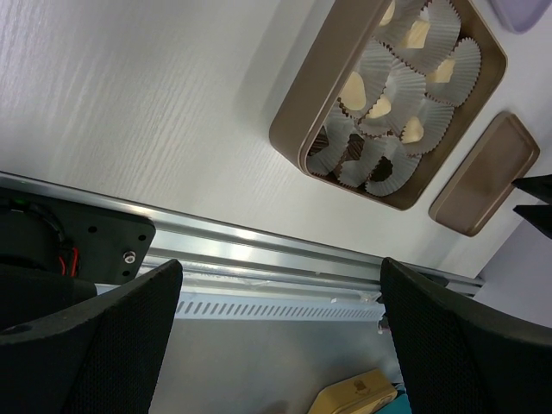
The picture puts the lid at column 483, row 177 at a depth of 55 cm.
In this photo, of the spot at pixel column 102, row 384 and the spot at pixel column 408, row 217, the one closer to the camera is the spot at pixel column 102, row 384.
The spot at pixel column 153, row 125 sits 26 cm from the camera.
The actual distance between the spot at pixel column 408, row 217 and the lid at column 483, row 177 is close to 16 cm.
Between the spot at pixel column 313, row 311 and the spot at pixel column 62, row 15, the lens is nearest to the spot at pixel column 62, row 15.
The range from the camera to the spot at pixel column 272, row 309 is 47 cm.
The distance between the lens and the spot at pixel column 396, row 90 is 34 cm.
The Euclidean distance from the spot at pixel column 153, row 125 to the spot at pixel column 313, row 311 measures 37 cm.
